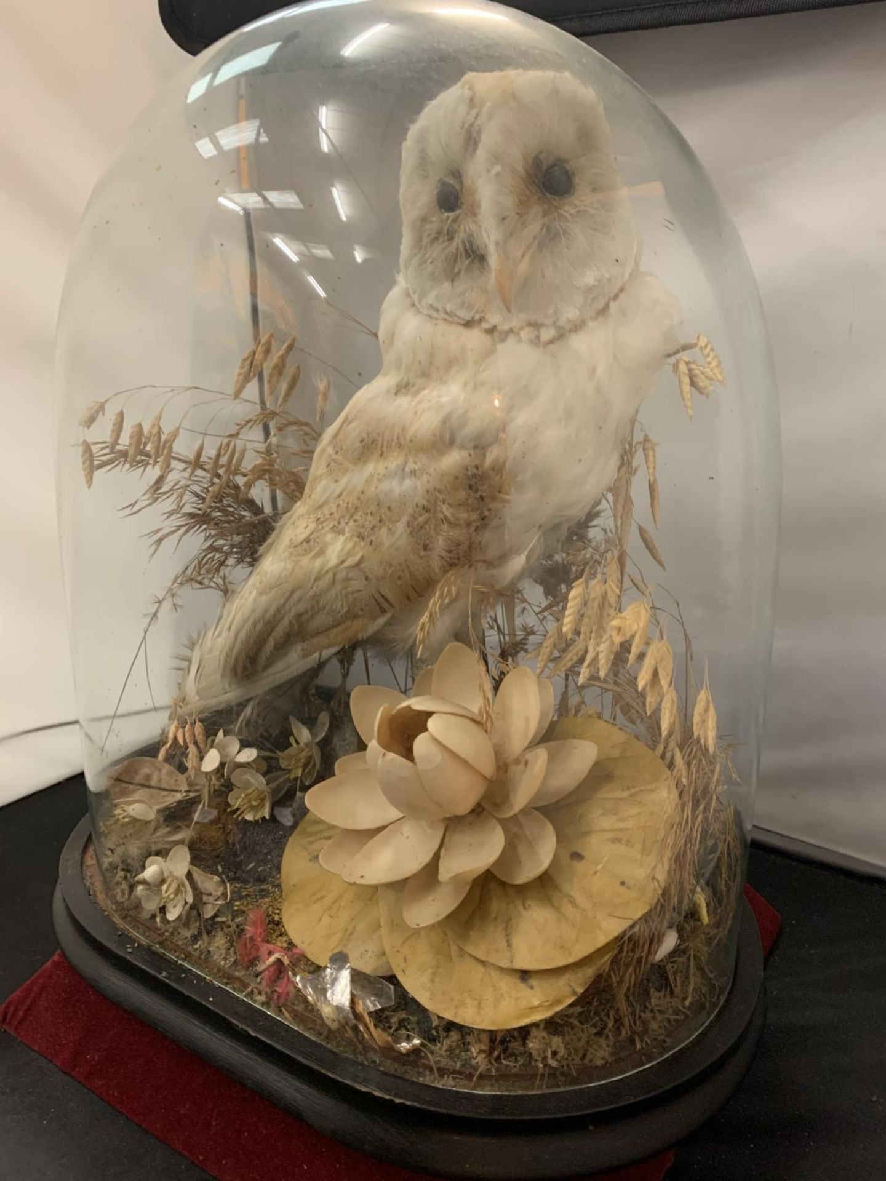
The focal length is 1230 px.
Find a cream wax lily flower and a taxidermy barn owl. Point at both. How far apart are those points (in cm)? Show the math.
Cream wax lily flower: at (449, 785), depth: about 44.2 cm
Taxidermy barn owl: at (464, 391), depth: about 48.5 cm
Gap across the image: about 14.9 cm
Depth gap = 48.5 - 44.2 = 4.3 cm
Distance = sqrt(gap across the image^2 + depth gap^2) = sqrt(14.9^2 + 4.3^2) = 15.5 cm
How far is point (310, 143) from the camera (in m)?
0.501
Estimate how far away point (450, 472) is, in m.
0.489
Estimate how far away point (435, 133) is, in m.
0.474
